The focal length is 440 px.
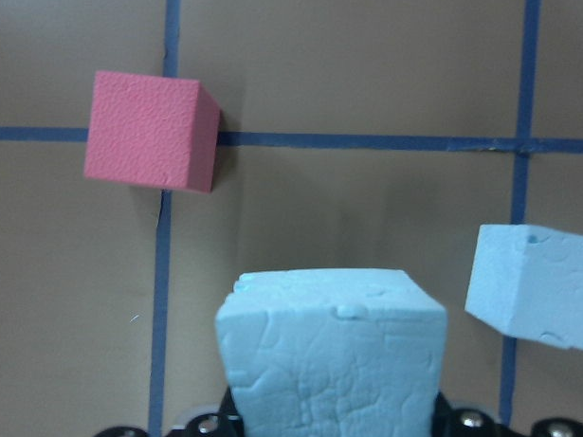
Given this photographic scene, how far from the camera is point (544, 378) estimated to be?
298 mm

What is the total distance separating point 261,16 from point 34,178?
0.641 ft

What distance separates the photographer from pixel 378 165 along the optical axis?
30.2 cm

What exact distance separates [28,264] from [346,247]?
224 millimetres

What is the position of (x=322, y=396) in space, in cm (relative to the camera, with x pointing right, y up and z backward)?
(0.9, -4.9, -12.1)

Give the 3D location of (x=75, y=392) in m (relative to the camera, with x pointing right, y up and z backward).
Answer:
(-0.152, -0.123, -0.308)

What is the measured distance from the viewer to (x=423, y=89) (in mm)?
301

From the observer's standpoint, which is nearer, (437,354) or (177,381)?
(437,354)

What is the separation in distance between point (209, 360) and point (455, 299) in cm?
17.5

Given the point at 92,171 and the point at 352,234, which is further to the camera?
the point at 352,234

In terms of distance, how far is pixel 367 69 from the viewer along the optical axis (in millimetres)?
303

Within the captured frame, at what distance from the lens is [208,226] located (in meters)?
0.306

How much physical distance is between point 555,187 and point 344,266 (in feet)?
0.501

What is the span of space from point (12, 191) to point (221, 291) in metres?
0.164

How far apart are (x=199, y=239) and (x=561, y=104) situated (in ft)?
0.866

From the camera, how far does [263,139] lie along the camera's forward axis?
0.304 metres

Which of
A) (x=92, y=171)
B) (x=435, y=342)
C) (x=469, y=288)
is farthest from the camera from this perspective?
(x=469, y=288)

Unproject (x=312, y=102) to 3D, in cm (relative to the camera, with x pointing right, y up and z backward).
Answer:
(1.4, 8.0, -30.4)

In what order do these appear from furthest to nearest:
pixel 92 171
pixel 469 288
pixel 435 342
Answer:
pixel 469 288 > pixel 92 171 > pixel 435 342

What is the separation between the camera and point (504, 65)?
11.78 inches

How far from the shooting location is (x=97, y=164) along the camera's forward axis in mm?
246

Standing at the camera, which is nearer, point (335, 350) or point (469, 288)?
point (335, 350)

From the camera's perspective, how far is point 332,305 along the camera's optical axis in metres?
0.119
